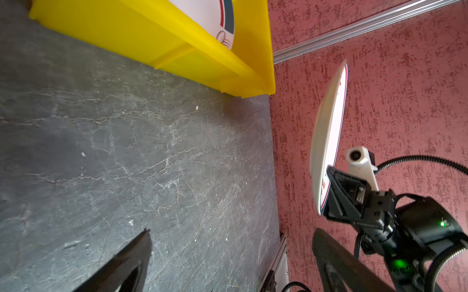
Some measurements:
the yellow plastic bin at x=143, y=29 L-R distance from jaws:
Left by 7.4 cm
forward fingertip travel left to the yellow plastic bin:
10.0 cm
wrist frame vert delta from the gripper axis to the yellow plastic bin:
Up by 10.7 cm
